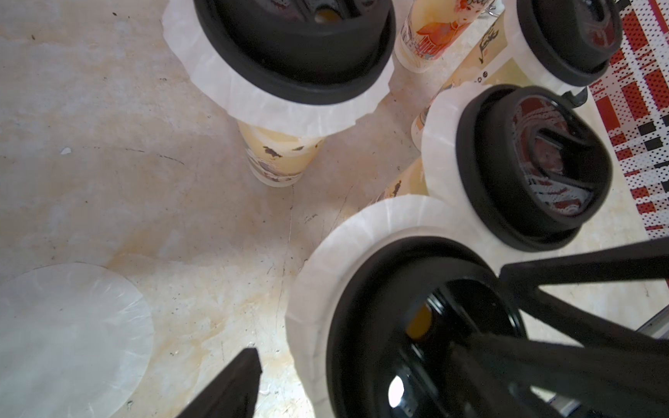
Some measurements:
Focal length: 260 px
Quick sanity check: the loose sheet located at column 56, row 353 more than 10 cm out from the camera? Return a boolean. true
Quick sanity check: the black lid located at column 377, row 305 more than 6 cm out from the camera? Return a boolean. true
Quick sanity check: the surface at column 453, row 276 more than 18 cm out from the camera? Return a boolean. false
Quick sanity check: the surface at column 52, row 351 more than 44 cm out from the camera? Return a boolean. false
